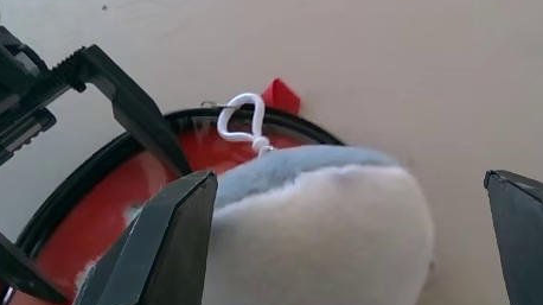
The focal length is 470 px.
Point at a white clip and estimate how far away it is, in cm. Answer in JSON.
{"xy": [261, 143], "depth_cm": 24.2}
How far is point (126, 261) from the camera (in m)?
0.08
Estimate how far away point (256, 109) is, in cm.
25.1
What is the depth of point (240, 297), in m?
0.12
